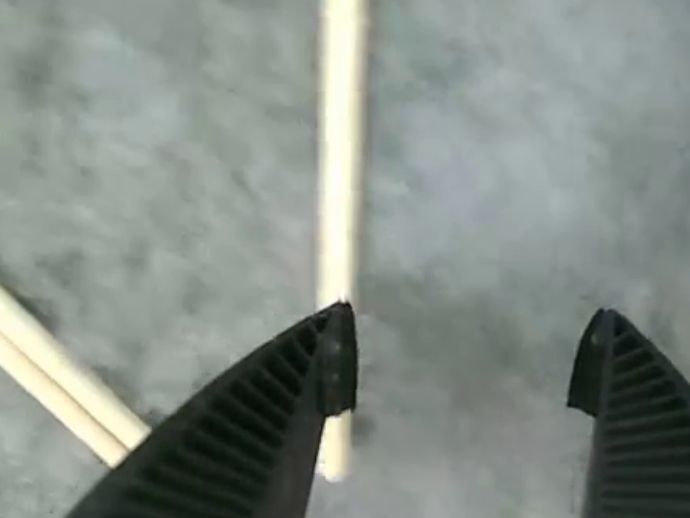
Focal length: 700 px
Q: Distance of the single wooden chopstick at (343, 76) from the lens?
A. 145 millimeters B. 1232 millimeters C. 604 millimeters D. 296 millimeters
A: A. 145 millimeters
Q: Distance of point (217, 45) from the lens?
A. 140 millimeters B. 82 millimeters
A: A. 140 millimeters
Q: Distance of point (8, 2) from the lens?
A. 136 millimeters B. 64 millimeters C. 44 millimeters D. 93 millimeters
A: A. 136 millimeters
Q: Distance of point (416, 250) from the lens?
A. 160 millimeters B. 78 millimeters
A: A. 160 millimeters
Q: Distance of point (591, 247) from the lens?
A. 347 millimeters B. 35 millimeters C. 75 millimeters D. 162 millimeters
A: D. 162 millimeters
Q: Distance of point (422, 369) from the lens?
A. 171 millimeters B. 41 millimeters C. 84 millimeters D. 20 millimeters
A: A. 171 millimeters
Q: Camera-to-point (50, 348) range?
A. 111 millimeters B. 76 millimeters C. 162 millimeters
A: C. 162 millimeters
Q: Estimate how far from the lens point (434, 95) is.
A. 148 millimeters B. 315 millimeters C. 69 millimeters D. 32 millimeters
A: A. 148 millimeters
